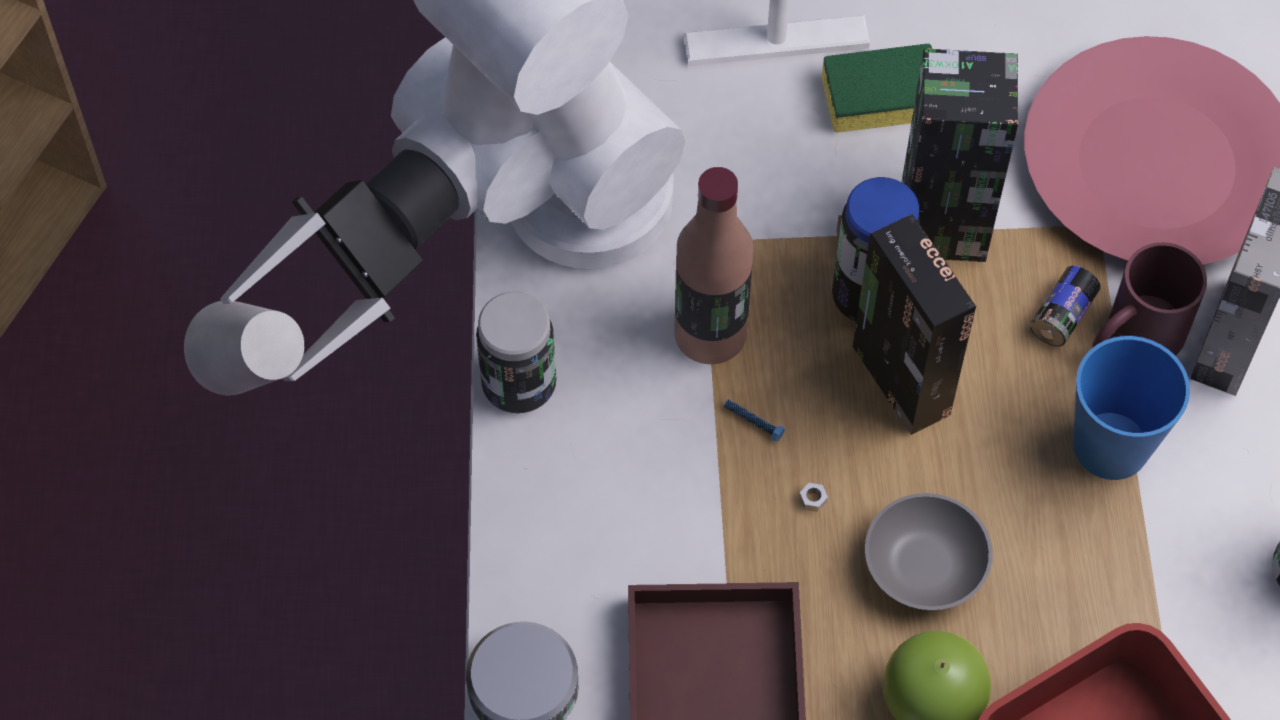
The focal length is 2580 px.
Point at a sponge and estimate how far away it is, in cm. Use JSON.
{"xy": [872, 87], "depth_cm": 221.0}
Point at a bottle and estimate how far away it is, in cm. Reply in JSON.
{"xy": [713, 273], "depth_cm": 199.1}
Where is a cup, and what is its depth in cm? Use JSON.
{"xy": [1126, 402], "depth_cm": 207.6}
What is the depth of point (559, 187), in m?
2.071
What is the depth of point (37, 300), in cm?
308.9
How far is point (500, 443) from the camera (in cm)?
208.3
